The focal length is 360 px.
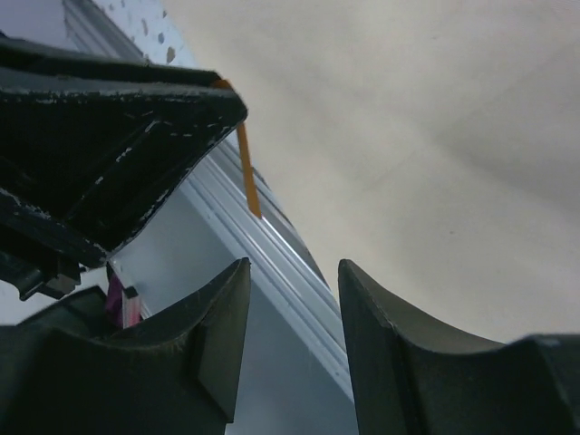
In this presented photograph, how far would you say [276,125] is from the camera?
319 millimetres

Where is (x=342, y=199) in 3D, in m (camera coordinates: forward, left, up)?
(0.290, -0.036, 0.019)

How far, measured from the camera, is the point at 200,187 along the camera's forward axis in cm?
45.4

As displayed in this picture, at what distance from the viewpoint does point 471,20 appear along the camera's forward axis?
186 mm

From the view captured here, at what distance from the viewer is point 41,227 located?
0.114 m

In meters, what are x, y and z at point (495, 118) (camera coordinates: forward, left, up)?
(0.192, -0.108, 0.057)

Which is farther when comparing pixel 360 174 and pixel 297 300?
pixel 297 300

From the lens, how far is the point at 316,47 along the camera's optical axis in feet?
0.858

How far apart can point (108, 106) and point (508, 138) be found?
191 millimetres

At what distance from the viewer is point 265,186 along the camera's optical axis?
361 millimetres

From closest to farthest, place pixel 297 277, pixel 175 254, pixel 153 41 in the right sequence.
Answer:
pixel 297 277 → pixel 153 41 → pixel 175 254

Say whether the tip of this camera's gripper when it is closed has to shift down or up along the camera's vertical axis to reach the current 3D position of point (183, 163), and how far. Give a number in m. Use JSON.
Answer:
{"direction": "up", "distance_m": 0.042}

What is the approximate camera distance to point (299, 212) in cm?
33.3

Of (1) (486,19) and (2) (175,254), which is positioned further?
(2) (175,254)

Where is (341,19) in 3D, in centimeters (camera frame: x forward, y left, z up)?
(24.0, -3.0, 13.8)

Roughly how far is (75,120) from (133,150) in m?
0.021

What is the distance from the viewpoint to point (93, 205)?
13.0cm

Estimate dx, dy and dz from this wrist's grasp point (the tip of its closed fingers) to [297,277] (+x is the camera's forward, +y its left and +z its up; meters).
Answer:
(0.217, -0.002, -0.038)

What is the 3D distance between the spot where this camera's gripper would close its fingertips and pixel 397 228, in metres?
0.134

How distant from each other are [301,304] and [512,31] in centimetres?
29.0

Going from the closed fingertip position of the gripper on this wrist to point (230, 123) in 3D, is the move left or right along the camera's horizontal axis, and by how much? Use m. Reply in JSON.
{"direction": "left", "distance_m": 0.026}

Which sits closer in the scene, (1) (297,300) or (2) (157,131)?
(2) (157,131)

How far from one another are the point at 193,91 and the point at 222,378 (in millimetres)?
100

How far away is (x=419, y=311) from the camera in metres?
0.090

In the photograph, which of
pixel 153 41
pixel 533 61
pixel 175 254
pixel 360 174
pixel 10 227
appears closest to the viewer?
pixel 10 227

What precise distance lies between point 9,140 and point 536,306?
0.849 ft

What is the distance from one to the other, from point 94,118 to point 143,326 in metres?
0.076
